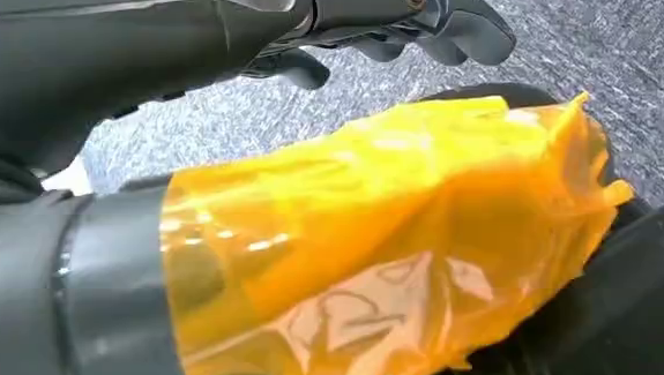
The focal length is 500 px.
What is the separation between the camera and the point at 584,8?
1.621 feet

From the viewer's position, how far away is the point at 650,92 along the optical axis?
1.454ft

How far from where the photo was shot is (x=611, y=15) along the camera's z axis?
47.4 cm

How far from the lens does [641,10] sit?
0.454 meters
